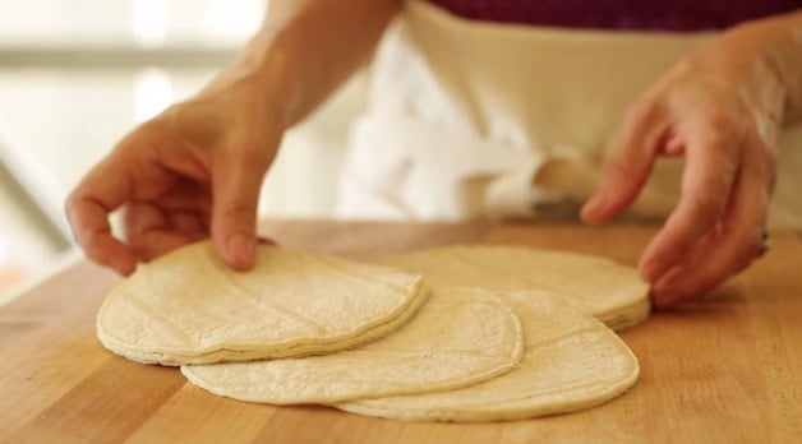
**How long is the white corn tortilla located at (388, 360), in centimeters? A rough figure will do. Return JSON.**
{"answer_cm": 14}

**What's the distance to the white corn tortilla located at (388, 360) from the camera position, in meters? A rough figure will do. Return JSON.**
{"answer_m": 0.78}

